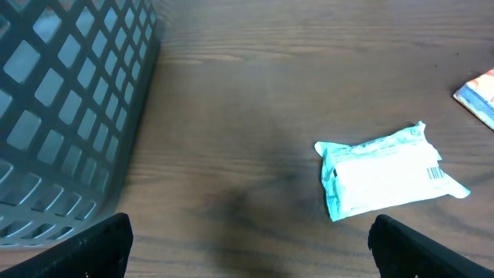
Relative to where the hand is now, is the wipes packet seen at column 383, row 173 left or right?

right

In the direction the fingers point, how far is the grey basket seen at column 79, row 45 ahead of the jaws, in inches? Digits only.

5.5

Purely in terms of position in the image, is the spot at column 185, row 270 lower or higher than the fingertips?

lower

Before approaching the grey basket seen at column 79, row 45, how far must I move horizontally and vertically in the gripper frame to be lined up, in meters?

0.135 to the left / 0.052 up

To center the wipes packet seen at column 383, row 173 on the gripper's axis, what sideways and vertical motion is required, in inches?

5.1 to the right / 2.4 down

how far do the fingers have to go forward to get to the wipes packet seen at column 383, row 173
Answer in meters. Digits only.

0.129

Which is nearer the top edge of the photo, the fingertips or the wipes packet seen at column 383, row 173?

the wipes packet seen at column 383, row 173

